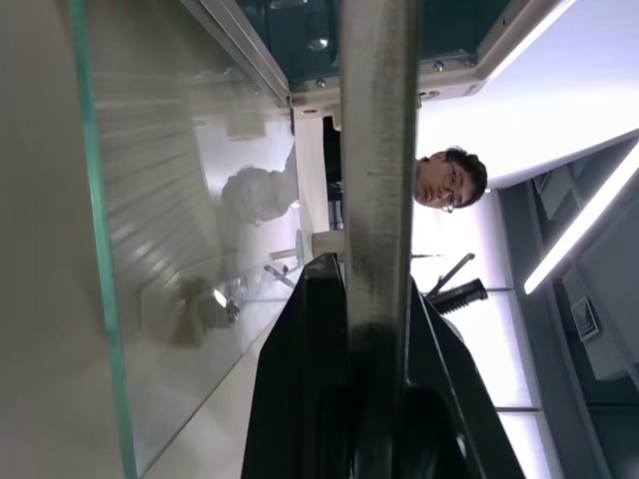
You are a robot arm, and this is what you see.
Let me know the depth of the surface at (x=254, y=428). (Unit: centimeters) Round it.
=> 6 cm
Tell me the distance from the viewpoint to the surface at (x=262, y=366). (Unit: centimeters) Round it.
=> 6 cm
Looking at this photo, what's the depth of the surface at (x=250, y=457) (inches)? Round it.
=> 2 in
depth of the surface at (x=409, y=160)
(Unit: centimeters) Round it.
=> 5 cm
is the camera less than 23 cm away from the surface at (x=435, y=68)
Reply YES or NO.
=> NO
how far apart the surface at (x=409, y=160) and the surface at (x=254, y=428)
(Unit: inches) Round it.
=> 2 in
